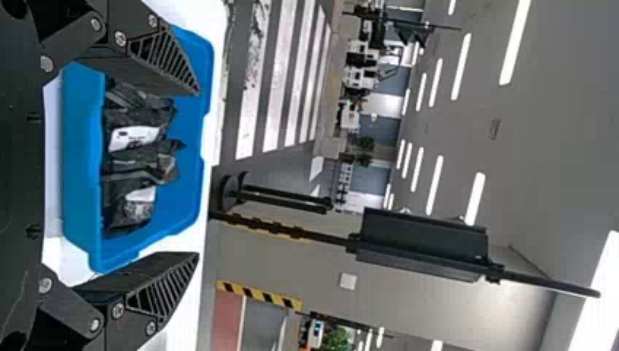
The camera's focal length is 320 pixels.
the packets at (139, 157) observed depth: 41 centimeters
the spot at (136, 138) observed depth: 41 centimeters
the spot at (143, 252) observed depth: 56 centimeters
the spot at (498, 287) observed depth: 242 centimeters
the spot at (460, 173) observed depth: 514 centimeters
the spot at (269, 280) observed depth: 277 centimeters
